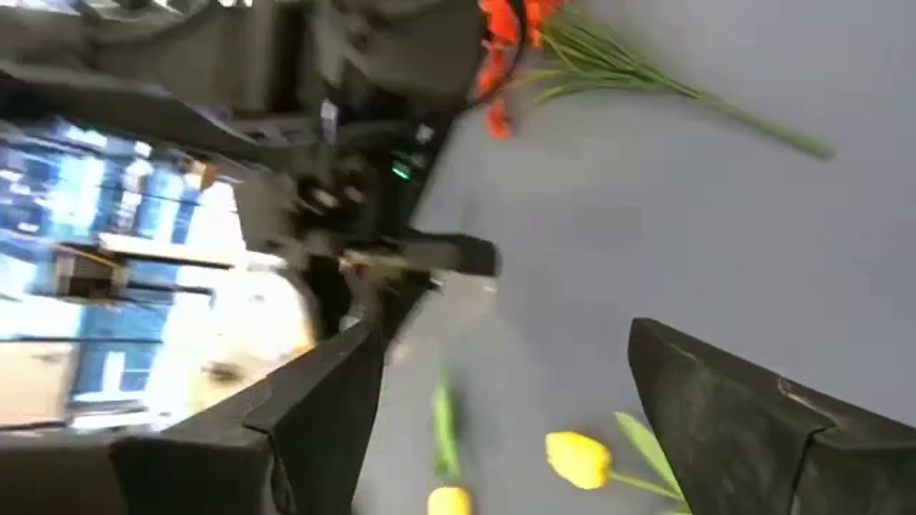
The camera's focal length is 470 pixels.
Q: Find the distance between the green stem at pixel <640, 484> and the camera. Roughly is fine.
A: around 31 cm
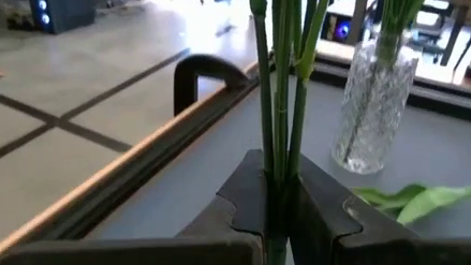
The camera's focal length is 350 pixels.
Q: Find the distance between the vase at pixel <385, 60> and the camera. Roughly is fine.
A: around 29 cm
